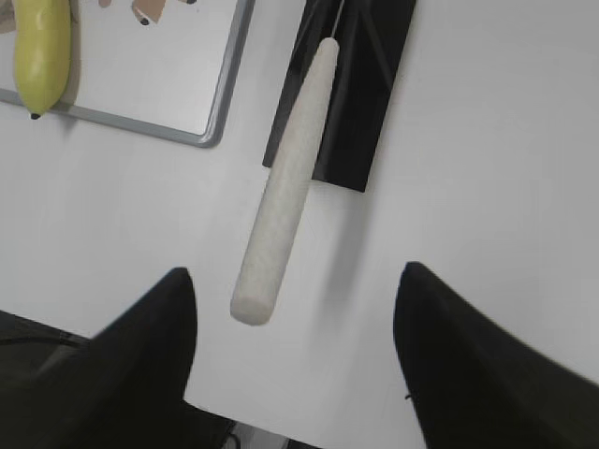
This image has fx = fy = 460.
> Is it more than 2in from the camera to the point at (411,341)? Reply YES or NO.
YES
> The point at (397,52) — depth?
Roughly 33.6cm from the viewpoint.
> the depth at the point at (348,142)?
About 33.6cm.
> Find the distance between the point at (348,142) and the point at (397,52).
That's roughly 7.4cm.
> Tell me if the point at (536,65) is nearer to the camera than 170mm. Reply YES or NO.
NO
